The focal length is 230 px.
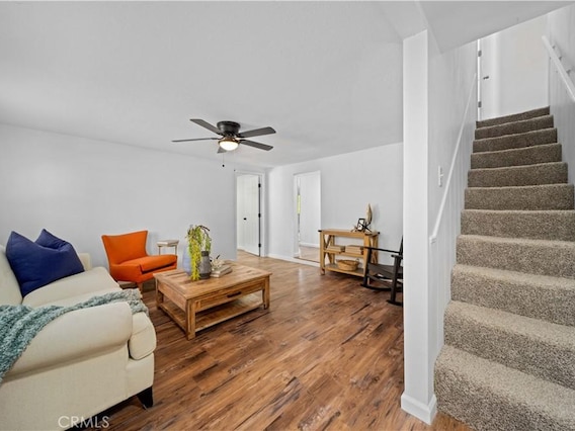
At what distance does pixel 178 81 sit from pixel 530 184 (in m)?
3.18

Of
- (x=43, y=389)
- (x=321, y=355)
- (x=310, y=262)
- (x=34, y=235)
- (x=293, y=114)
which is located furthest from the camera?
(x=310, y=262)

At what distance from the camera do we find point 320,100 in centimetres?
231

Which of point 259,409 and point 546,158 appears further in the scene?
point 546,158

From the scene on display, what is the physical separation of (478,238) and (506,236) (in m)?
0.24

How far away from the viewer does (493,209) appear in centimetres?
205

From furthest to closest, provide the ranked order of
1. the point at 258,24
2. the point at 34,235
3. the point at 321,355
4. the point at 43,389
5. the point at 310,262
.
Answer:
the point at 310,262 → the point at 34,235 → the point at 321,355 → the point at 258,24 → the point at 43,389

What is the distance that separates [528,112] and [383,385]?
3360mm

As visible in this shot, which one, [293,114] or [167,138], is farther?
[167,138]

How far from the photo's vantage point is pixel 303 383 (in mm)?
1559

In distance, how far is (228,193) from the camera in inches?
199

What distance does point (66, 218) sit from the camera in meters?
3.31

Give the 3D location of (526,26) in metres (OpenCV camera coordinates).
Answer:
(3.37, -2.65, 3.23)

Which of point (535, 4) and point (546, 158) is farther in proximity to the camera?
point (546, 158)

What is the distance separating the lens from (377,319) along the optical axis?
2.43 metres

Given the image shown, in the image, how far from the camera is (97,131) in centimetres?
316

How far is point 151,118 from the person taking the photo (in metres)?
2.75

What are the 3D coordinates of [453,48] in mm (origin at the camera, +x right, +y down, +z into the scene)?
(1094, -1105, 1522)

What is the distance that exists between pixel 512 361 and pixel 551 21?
3.16 m

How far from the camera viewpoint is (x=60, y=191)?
3263mm

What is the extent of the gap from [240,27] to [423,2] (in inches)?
38.9

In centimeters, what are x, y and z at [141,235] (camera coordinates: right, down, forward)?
(-226, 31, 363)

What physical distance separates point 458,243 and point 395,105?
1.51m
